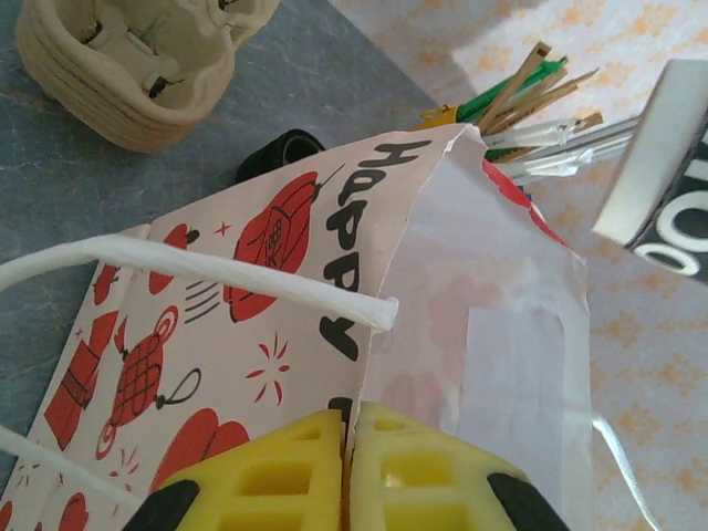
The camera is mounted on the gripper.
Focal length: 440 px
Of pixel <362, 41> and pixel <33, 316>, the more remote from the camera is pixel <362, 41>.
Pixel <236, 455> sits 7.0 centimeters from the camera.
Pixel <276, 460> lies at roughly 7.0 centimeters from the camera.
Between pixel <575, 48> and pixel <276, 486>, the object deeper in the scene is pixel <575, 48>.
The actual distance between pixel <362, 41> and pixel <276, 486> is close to 60.9 centimeters.
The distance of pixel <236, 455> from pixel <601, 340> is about 77.5 centimeters.
